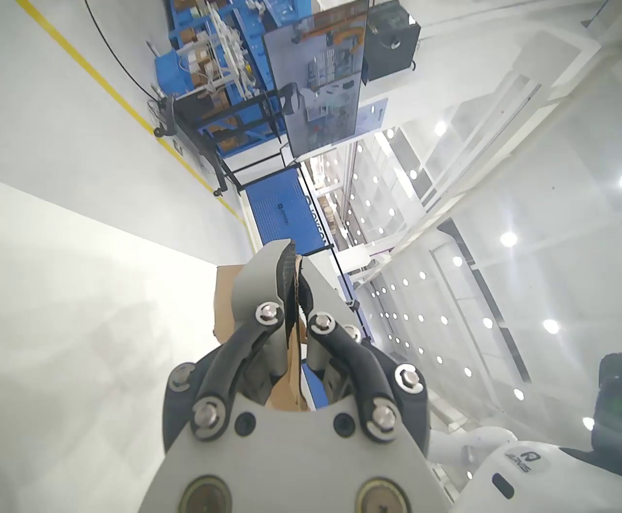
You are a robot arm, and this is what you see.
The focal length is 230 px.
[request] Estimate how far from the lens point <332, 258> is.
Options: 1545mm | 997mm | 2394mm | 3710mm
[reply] 3710mm
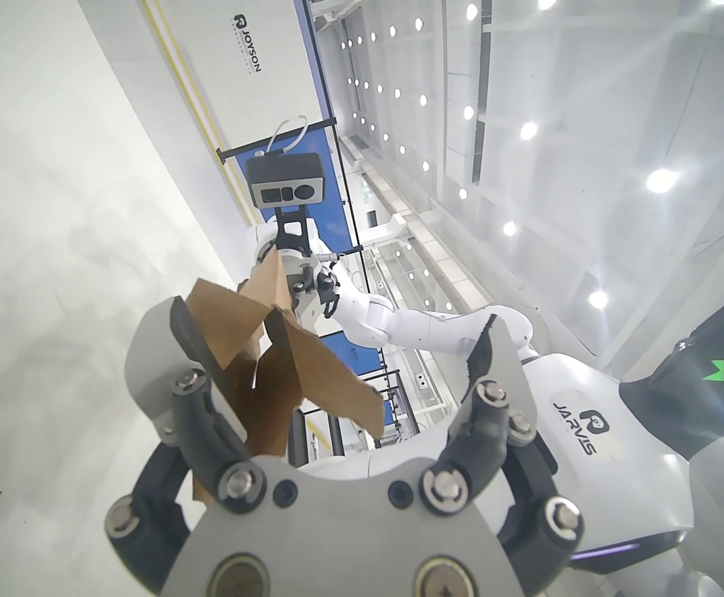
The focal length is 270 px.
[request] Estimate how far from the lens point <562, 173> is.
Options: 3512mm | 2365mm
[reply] 3512mm
